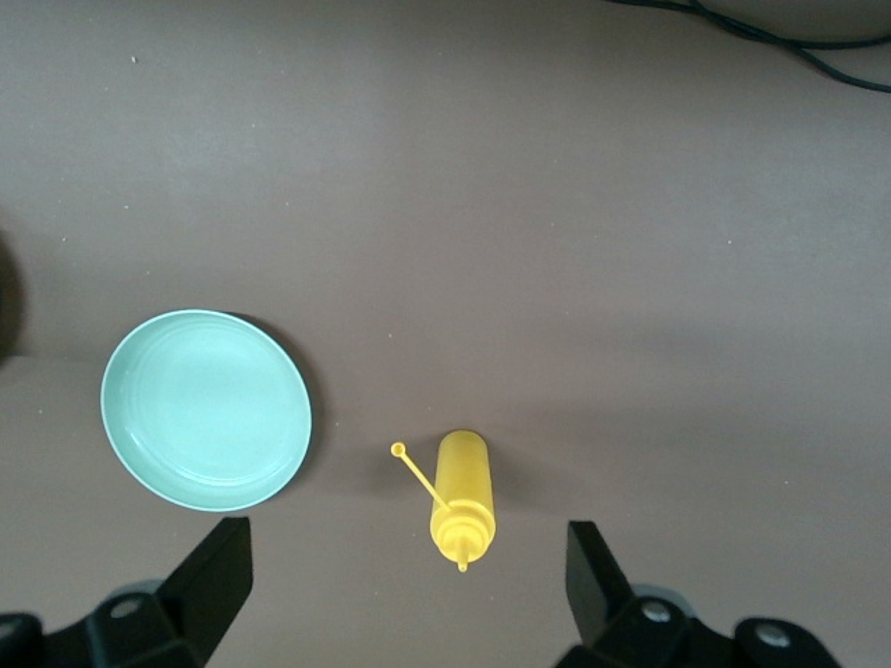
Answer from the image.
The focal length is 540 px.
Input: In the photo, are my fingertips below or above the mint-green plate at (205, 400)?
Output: Below
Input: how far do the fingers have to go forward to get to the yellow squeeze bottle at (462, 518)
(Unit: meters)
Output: 0.209 meters
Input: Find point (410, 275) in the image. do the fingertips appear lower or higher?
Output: Lower
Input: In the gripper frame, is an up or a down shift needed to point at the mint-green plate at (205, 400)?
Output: Down
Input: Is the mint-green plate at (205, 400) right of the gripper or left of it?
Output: Left
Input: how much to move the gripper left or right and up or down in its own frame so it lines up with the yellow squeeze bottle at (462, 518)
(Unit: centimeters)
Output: Right by 2.3 centimeters and down by 9.5 centimeters
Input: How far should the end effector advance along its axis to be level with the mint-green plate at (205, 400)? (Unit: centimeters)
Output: 35.1 centimeters
